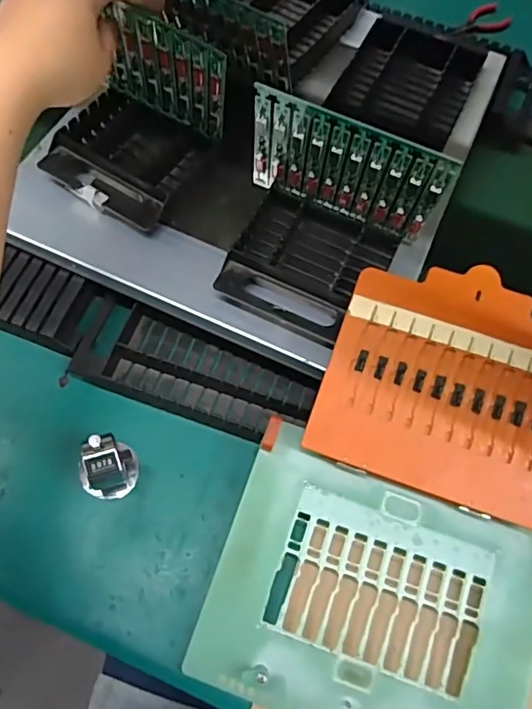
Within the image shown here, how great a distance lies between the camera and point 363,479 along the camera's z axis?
439mm

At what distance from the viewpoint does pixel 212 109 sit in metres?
0.497

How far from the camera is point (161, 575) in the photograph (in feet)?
1.367

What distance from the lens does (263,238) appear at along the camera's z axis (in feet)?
1.745

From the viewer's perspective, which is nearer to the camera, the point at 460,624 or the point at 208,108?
the point at 460,624

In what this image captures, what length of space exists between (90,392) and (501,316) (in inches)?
14.83

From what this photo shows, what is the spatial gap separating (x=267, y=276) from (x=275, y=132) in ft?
0.392

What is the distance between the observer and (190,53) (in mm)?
450

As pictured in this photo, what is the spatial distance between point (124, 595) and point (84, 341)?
0.786ft

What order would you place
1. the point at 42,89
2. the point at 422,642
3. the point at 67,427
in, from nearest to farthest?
the point at 42,89, the point at 422,642, the point at 67,427

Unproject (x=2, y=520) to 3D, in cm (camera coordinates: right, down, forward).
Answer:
(-23.3, 14.6, 42.6)

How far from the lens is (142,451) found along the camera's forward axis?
0.469m

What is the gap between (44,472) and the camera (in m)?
0.451

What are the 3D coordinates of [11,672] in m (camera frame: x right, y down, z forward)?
(-0.530, 0.665, 0.983)

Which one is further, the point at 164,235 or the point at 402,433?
the point at 164,235

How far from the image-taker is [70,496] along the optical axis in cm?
44.3

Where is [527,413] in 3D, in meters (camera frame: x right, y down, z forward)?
(0.213, 0.050, 0.435)

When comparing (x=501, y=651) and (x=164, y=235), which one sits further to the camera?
(x=164, y=235)

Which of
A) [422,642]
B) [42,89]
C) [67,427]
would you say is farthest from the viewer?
[67,427]

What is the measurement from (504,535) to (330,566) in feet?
0.475

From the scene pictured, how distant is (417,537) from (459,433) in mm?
93

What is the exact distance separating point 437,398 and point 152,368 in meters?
0.260

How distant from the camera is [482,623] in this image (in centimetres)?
41.0
